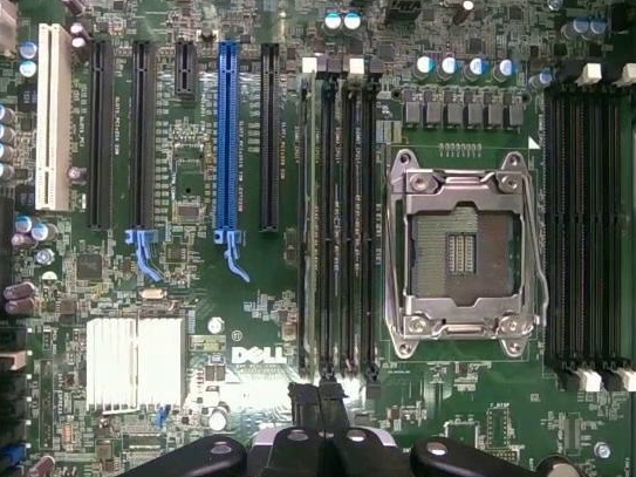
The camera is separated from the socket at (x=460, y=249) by 232 millimeters.
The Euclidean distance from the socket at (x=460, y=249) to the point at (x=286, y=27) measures 140 millimeters.
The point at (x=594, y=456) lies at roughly 242 millimeters from the camera.
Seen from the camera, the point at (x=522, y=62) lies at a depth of 237 millimeters.
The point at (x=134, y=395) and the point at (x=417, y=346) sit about 138 millimeters from each other.
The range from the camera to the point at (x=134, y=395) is 212 millimeters.
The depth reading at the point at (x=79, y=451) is 218 millimeters.
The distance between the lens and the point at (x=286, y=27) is 226 millimeters.
